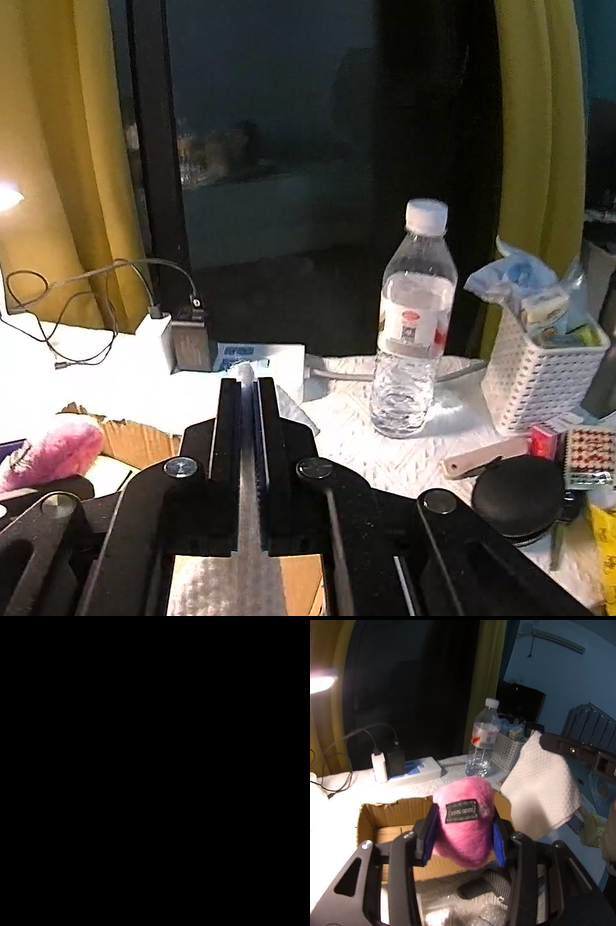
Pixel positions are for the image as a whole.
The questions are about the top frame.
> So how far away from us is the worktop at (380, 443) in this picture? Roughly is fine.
38 centimeters
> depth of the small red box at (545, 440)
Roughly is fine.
32 centimeters
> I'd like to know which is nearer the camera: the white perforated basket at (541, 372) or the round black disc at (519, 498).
the round black disc
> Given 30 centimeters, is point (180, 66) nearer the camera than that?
no
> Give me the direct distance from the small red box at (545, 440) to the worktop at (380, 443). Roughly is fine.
17 centimeters
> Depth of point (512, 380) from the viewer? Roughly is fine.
36 centimeters
